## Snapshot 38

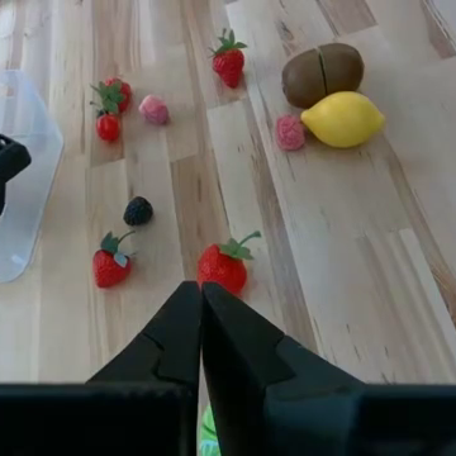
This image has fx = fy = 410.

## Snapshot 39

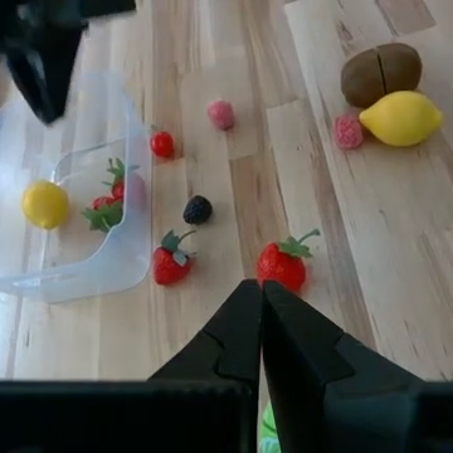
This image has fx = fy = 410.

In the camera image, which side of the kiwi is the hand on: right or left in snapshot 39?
Left
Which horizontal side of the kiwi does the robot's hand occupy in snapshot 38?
Left
